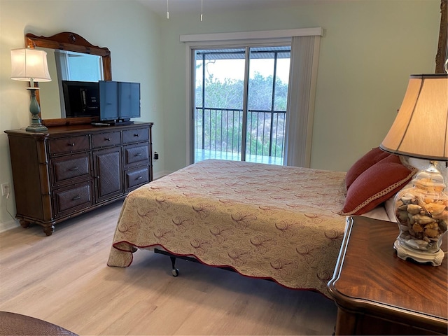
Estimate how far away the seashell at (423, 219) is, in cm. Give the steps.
Endpoints: (412, 217), (435, 221)
Actual span ≈ 8.2 cm
Apparent span = √((435 − 412)² + (221 − 217)²) = 23 px
Focal length ≈ 320 px
Depth = focal length × actual span ÷ apparent span = 320 × 8.2 ÷ 23 = 114.1 cm
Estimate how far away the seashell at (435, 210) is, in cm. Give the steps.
Endpoints: (427, 210), (446, 206)
Actual span ≈ 6.8 cm
Apparent span = √((446 − 427)² + (210 − 206)²) = 19 px
Depth = focal length × actual span ÷ apparent span = 320 × 6.8 ÷ 19 = 114.5 cm
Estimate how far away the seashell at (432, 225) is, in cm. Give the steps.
Endpoints: (424, 226), (438, 226)
Actual span ≈ 4.7 cm
Apparent span = 438 − 424 = 14 px
Depth = focal length × actual span ÷ apparent span = 320 × 4.7 ÷ 14 = 107.4 cm
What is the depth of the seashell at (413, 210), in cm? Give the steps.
Endpoints: (406, 209), (421, 209)
Actual span ≈ 5.4 cm
Apparent span = 421 − 406 = 15 px
Depth = focal length × actual span ÷ apparent span = 320 × 5.4 ÷ 15 = 115.2 cm
